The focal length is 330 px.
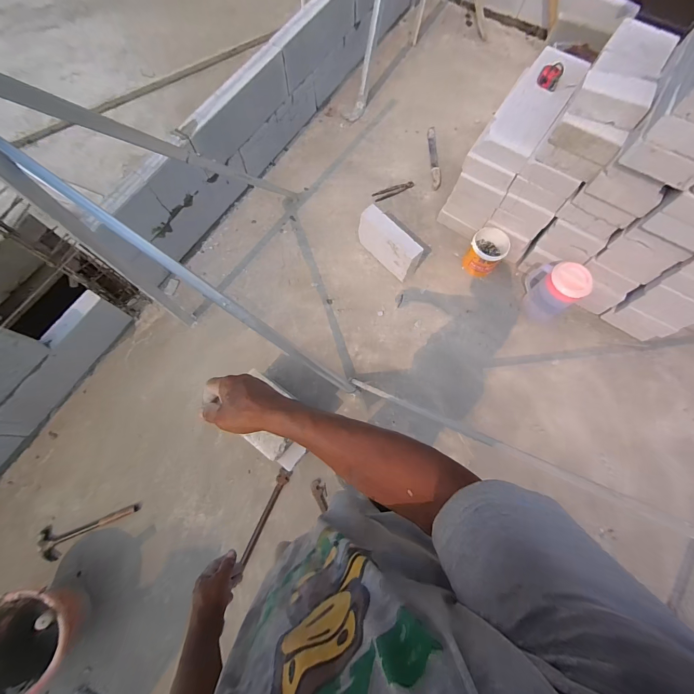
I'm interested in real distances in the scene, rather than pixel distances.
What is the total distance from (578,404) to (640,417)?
0.811 feet

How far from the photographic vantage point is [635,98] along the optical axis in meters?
0.98

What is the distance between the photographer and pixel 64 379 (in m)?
1.35

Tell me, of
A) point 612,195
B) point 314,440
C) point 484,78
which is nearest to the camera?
point 314,440

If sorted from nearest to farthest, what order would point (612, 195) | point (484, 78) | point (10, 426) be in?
point (612, 195), point (10, 426), point (484, 78)

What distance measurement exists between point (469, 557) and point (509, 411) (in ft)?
4.26

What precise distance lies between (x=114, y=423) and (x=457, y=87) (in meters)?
2.58

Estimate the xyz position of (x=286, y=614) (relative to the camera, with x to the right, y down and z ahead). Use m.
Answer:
(-0.059, 0.262, 0.320)

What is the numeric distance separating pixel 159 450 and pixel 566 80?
2196 mm

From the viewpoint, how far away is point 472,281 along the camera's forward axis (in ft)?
5.17

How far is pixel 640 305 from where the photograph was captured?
1.33 metres

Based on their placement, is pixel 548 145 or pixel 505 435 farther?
pixel 505 435

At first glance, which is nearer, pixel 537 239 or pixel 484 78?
pixel 537 239

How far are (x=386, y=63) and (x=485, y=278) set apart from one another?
5.088 ft

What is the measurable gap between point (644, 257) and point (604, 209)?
0.24 m

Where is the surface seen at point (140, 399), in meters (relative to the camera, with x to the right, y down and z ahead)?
(-0.918, 0.232, 1.455)

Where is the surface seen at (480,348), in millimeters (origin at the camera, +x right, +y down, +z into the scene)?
(596, 8, 1457)

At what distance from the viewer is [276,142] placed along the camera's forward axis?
66.63 inches

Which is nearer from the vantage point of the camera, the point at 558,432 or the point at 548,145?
the point at 548,145

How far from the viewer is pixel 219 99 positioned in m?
1.32

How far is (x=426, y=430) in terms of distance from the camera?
1331 millimetres

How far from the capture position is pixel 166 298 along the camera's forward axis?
132.5cm

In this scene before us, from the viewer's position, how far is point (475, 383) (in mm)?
1440
